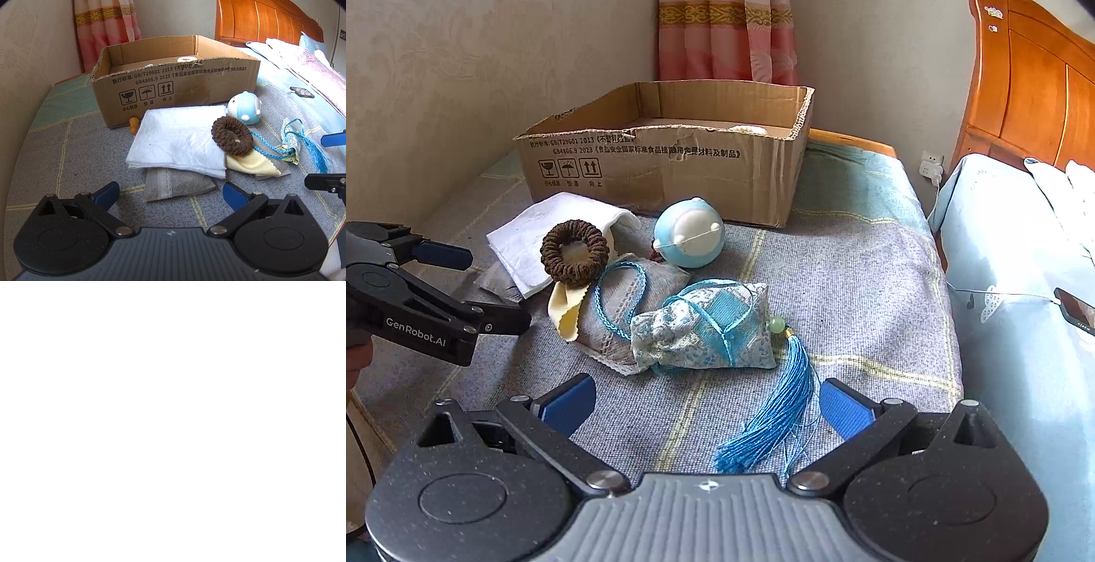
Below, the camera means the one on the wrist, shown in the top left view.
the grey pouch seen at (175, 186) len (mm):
60
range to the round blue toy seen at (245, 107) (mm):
186
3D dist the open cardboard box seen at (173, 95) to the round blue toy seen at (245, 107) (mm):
96
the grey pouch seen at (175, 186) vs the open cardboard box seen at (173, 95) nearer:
grey pouch
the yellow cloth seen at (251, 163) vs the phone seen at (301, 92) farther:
phone
